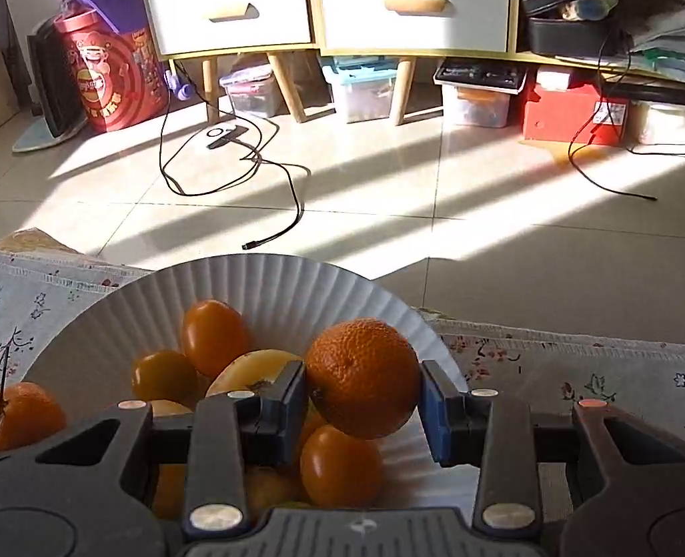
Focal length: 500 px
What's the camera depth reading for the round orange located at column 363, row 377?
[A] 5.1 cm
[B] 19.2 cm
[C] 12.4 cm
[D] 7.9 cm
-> [C]
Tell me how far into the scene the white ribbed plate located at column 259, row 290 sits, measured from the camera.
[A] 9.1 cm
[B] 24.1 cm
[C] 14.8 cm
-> [B]
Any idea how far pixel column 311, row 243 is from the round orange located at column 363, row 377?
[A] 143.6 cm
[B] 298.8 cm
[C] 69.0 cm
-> [C]
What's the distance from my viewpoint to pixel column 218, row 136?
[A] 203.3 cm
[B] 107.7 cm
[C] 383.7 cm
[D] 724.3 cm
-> [B]
